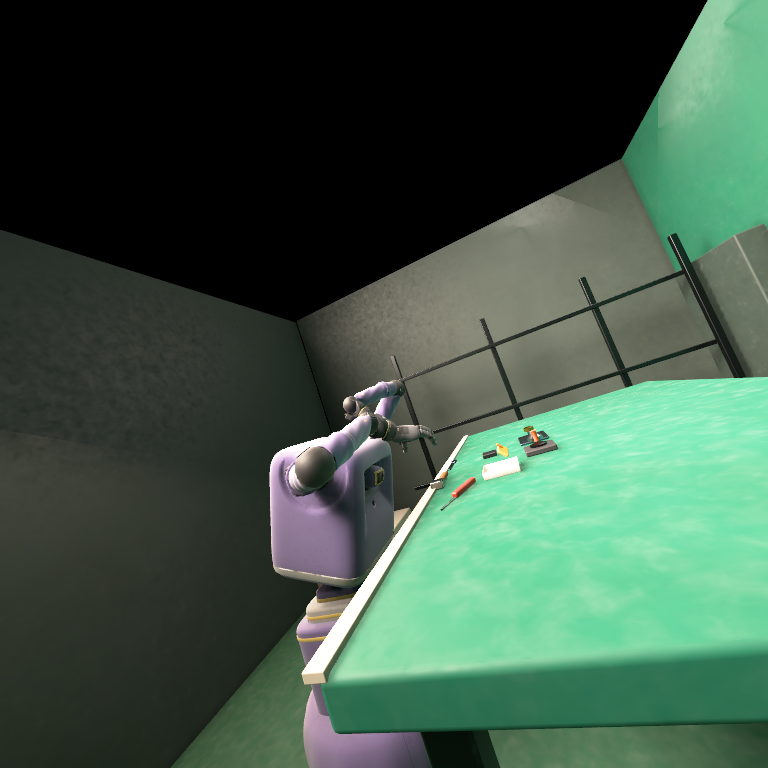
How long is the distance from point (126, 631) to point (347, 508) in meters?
1.23

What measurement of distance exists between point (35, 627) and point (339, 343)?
2750 mm

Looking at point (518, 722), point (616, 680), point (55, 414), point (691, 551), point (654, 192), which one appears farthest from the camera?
point (654, 192)

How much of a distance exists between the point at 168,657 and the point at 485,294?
317.9cm

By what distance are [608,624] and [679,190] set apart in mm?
2994

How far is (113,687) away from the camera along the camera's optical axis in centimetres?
130.5

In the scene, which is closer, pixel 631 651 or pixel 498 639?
pixel 631 651

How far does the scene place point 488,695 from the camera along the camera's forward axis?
0.962ft

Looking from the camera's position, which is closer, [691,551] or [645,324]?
[691,551]

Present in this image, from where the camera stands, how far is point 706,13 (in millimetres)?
1598

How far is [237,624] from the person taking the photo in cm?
185.4

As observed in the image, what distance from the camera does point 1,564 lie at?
1.16 meters

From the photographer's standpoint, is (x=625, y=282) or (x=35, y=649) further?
(x=625, y=282)

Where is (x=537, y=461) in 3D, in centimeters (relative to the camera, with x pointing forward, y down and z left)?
(91.1, 21.4, -42.4)

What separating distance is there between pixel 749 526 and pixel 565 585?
0.677 feet

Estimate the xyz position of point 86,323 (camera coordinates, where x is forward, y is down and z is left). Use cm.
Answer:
(169.1, -31.0, 152.4)

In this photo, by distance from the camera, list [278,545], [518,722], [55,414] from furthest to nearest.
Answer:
[55,414] → [278,545] → [518,722]

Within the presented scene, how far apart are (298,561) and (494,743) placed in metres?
0.83

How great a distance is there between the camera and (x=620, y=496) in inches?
20.88

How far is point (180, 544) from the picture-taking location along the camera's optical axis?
68.01 inches

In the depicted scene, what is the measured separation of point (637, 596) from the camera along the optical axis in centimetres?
31.3

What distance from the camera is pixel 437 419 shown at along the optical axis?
313.3 cm

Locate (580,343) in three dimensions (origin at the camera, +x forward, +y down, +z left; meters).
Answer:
(2.748, -0.337, -1.636)
